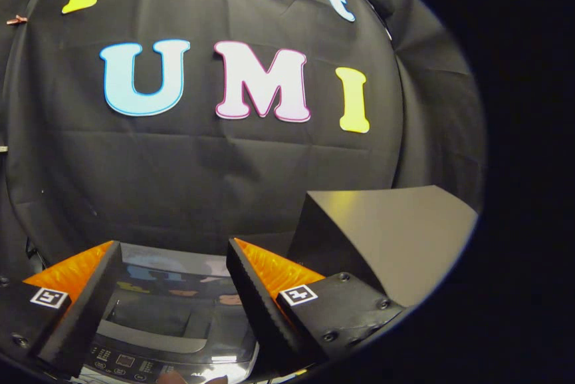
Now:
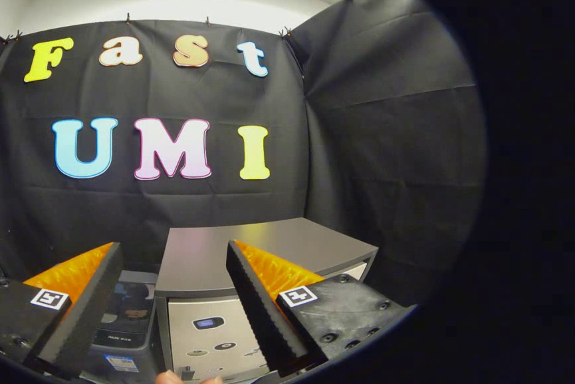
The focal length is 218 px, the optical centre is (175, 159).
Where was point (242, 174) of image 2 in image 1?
[342, 123]
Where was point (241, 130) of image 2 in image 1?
[339, 72]
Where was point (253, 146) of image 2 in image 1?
[352, 91]
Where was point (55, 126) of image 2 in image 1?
[104, 53]
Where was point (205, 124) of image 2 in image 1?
[302, 56]
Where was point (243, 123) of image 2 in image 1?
[340, 64]
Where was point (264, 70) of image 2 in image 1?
[351, 16]
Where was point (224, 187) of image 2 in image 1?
[321, 137]
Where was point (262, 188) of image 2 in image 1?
[360, 144]
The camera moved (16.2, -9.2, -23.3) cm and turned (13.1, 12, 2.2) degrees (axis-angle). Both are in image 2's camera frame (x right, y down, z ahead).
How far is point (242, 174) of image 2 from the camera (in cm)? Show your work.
Same point in image 1: (342, 123)
Lens distortion: too large to triangulate
Depth by eye ≈ 101.4 cm
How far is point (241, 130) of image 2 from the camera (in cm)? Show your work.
Same point in image 1: (339, 72)
Lens distortion: too large to triangulate
Depth by eye ≈ 103.9 cm
